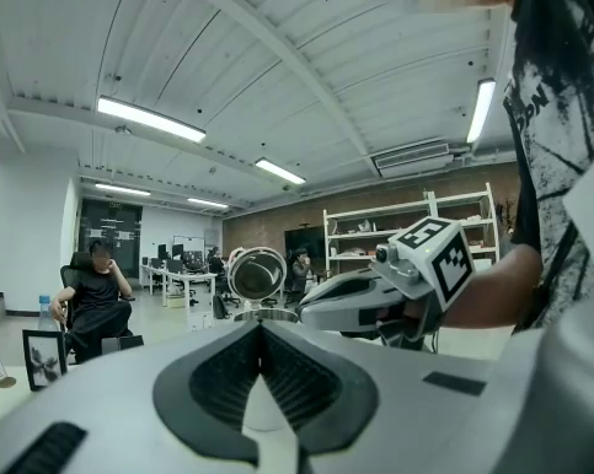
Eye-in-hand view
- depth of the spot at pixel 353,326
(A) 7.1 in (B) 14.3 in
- A
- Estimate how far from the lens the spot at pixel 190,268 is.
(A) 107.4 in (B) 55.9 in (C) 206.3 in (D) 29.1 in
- A
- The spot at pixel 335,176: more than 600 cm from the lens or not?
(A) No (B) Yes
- A
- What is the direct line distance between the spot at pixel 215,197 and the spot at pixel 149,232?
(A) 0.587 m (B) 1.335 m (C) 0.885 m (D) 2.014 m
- D
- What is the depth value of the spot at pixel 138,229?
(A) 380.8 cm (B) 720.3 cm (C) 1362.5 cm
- A
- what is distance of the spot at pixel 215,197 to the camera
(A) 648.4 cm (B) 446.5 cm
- B
